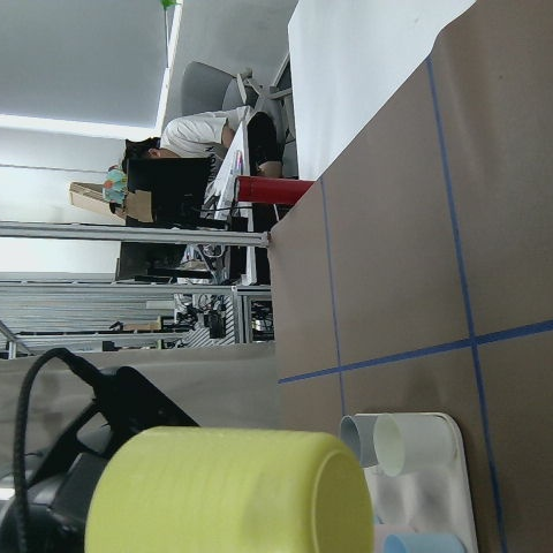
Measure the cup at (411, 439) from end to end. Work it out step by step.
Actual size ≈ 10.1 cm
Endpoints: (374, 448), (452, 431)
Size in pixels = √((452 − 374)² + (448 − 431)²) = 80 px
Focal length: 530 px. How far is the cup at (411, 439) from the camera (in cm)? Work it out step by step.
Depth = focal length × actual size ÷ size in pixels = 530 × 10.1 ÷ 80 = 66.9 cm
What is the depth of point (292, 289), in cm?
128.7
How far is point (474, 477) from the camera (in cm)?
64.1
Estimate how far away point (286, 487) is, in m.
0.180
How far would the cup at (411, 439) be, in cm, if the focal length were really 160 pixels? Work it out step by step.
Depth = focal length × actual size ÷ size in pixels = 160 × 10.1 ÷ 80 = 20.2 cm
